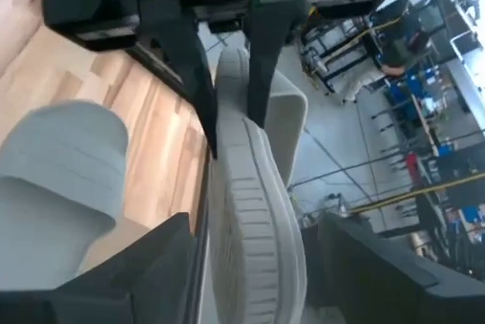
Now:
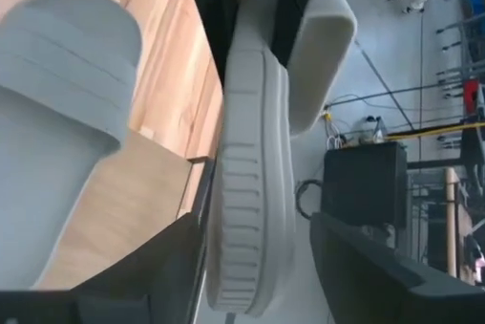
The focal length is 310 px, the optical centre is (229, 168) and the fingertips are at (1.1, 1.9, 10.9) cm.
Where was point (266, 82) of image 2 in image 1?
[251, 137]
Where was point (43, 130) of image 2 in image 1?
[47, 214]
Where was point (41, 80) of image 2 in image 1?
[52, 171]
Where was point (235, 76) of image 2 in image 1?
[226, 136]
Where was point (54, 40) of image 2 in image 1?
[62, 140]
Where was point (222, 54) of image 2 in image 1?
[211, 125]
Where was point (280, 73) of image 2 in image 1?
[259, 131]
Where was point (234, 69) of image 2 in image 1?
[224, 131]
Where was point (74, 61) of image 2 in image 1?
[79, 156]
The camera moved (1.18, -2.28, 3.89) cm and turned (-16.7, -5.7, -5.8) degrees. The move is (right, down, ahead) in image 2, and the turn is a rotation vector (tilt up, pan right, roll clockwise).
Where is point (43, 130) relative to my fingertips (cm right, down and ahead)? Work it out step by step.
Same point in image 1: (47, 214)
Lens distortion: small
Corrected for the turn = (47, 214) rotated by (16.7, 5.7, 5.8) degrees = (86, 107)
Shift in x = 86 - 43 = 43 px
Pixels from centre = 86 - 229 = -143 px
Depth = (focal length × move right - pixels from centre × move ahead) / shift = (310 × 1.18 - (-143) × 3.89) / 43 = (365.8 - (-556.27)) / 43 = 922.07 / 43 = 21.4 cm
Right of the camera ≈ -13.0 cm
Down from the camera ≈ -2.7 cm
Offset = (right, down, depth) - fingertips = (-13.0, -2.7, 21.4) - (1.1, 1.9, 10.9) = (-14.1, -4.6, 10.5) cm
Between the fingers? no
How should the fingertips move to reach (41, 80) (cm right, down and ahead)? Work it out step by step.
Same point in image 1: (52, 171)
Lens distortion: small
Corrected for the turn = (52, 171) rotated by (16.7, 5.7, 5.8) degrees = (89, 64)
Shift in x = 89 - 41 = 48 px
Pixels from centre = 89 - 229 = -140 px
Depth = (focal length × move right - pixels from centre × move ahead) / shift = (310 × 1.18 - (-140) × 3.89) / 48 = (365.8 - (-544.6)) / 48 = 910.4 / 48 = 19.0 cm
Right of the camera ≈ -11.7 cm
Down from the camera ≈ -5.5 cm
Offset = (right, down, depth) - fingertips = (-11.7, -5.5, 19.0) - (1.1, 1.9, 10.9) = (-12.8, -7.4, 8.1) cm
Between the fingers? no
